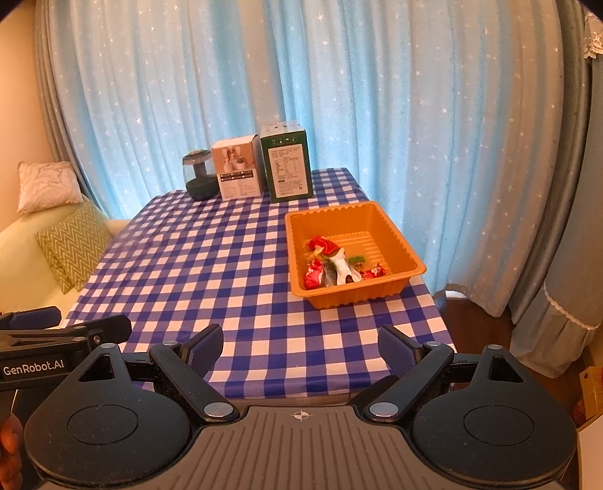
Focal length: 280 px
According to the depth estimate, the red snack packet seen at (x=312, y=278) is 47 cm from the camera.
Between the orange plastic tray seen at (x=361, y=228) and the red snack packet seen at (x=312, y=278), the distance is 23 cm.
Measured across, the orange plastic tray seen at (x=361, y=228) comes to 22 cm.
